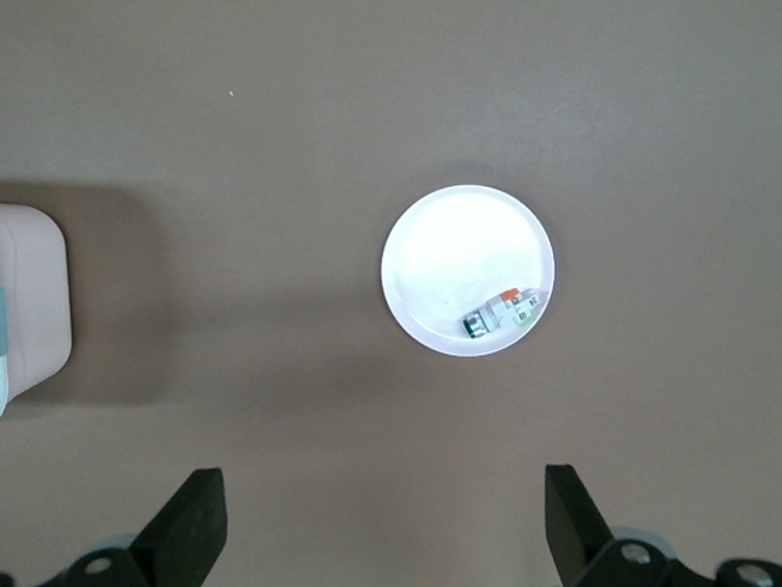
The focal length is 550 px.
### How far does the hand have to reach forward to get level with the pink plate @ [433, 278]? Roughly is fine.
Estimated 42 centimeters.

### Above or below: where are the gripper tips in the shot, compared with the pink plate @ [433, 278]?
In the shot, the gripper tips are below the pink plate @ [433, 278].

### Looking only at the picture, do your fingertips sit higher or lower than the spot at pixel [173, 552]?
In the picture, the fingertips appear higher than the spot at pixel [173, 552].

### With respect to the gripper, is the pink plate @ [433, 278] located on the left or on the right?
Right for the pink plate @ [433, 278].

